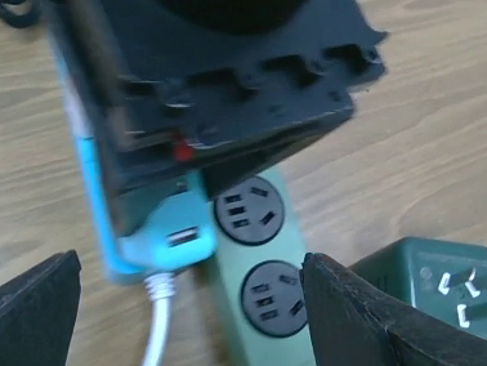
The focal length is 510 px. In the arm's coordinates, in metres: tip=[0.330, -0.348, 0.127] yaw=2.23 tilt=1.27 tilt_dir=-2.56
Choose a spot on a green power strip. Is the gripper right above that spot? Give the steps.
Green power strip: at (257, 294)
Spot straight below the gripper: (151, 312)
Gap right in the picture ≈ 0.047 m
Gap up in the picture ≈ 0.008 m
Picture right, in the arm's axes = (cos(yaw), sin(yaw)) = (cos(2.23), sin(2.23)) = (-0.612, 0.790)
Picture up, in the arm's axes = (-sin(yaw), cos(yaw)) = (-0.790, -0.612)
Move = gap right × picture right + gap up × picture up = 0.047 × (-0.612, 0.790) + 0.008 × (-0.790, -0.612) = (-0.035, 0.032) m
New position = tip + move = (0.330, -0.348) + (-0.035, 0.032) = (0.295, -0.316) m
Distance to move = √((-0.035)² + 0.032²) = 0.047 m
Lined up (within 0.02 m)? 0.047 ≥ 0.02, so no
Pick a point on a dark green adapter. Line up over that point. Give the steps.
Dark green adapter: at (452, 281)
Spot straight below the gripper: (151, 312)
Gap right in the picture ≈ 0.130 m
Gap up in the picture ≈ 0.012 m
Picture right, in the arm's axes = (cos(yaw), sin(yaw)) = (cos(2.23), sin(2.23)) = (-0.612, 0.790)
Picture up, in the arm's axes = (-sin(yaw), cos(yaw)) = (-0.790, -0.612)
Move = gap right × picture right + gap up × picture up = 0.130 × (-0.612, 0.790) + 0.012 × (-0.790, -0.612) = (-0.089, 0.095) m
New position = tip + move = (0.330, -0.348) + (-0.089, 0.095) = (0.241, -0.253) m
Distance to move = √((-0.089)² + 0.095²) = 0.130 m
Already lined up (within 0.02 m)? 0.130 ≥ 0.02, so no
